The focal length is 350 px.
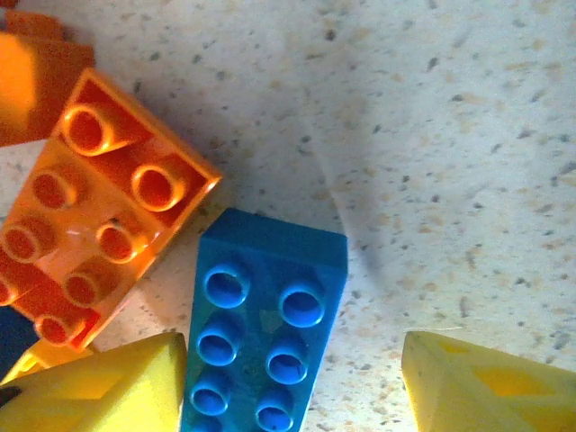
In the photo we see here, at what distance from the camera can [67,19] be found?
0.263 ft

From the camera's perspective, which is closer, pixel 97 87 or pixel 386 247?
pixel 97 87

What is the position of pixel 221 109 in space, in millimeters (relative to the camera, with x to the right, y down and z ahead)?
(-16, -26, 82)

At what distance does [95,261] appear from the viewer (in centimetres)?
7.9

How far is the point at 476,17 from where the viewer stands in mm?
69

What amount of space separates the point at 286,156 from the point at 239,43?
0.087ft

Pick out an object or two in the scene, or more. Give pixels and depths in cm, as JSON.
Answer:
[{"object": "blue brick", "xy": [265, 324], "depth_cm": 8.1}]

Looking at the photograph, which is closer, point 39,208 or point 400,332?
point 39,208

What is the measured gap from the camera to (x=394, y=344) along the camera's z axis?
98 millimetres

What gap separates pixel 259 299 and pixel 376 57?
0.058 m

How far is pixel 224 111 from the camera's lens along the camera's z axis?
82 millimetres

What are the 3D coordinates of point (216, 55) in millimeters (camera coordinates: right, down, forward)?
(-16, -37, 78)

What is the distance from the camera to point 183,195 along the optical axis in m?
0.069

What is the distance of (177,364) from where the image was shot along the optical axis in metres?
0.086

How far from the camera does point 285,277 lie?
7.6 cm

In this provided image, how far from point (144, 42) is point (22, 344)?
0.314 ft

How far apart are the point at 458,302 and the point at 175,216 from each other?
0.073 m
